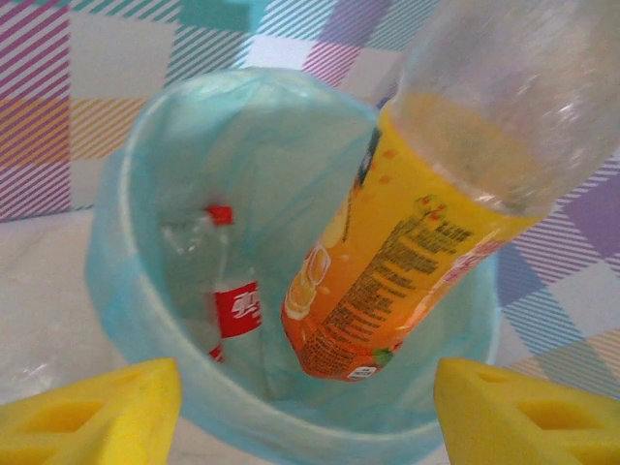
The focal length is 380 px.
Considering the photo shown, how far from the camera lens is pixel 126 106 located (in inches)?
15.53

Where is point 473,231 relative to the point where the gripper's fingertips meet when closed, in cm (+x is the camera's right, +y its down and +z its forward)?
(4.9, -3.6, 1.9)

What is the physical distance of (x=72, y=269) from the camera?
435mm

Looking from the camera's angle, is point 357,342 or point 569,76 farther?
point 357,342

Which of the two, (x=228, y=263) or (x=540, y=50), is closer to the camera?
(x=540, y=50)

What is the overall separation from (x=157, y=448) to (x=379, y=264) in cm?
8.6

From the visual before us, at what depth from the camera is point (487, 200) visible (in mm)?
106

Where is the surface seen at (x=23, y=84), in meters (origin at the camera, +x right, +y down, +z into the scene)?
(-0.241, -0.128, 0.322)

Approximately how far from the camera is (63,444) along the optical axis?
2.22 inches

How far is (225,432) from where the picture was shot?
6.46 inches

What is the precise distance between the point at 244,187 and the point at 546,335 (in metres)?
0.531

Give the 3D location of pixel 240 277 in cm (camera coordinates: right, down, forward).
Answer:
(-6.5, 4.4, 38.7)

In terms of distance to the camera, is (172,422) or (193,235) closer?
(172,422)

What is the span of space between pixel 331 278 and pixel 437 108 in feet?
0.248

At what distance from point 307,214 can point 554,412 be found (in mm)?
335

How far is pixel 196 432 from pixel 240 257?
0.191 metres

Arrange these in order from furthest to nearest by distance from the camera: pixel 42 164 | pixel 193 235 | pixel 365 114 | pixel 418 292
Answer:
pixel 42 164
pixel 365 114
pixel 193 235
pixel 418 292

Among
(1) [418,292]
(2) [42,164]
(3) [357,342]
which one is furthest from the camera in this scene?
(2) [42,164]

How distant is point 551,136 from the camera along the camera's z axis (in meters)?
0.094

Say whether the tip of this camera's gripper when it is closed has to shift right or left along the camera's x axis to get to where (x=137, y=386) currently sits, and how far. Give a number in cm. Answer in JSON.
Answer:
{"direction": "left", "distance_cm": 3.4}

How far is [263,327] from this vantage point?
0.426 m

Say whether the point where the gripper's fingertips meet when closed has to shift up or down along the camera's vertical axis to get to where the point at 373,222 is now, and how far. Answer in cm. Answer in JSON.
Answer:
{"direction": "up", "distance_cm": 3.9}

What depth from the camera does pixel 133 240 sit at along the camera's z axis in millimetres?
166

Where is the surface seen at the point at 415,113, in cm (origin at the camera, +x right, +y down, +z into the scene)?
(3.2, -3.5, 11.1)

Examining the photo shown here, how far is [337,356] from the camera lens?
0.547 feet

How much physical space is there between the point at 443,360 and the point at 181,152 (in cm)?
24.9

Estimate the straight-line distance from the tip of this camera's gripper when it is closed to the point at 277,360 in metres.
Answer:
0.352
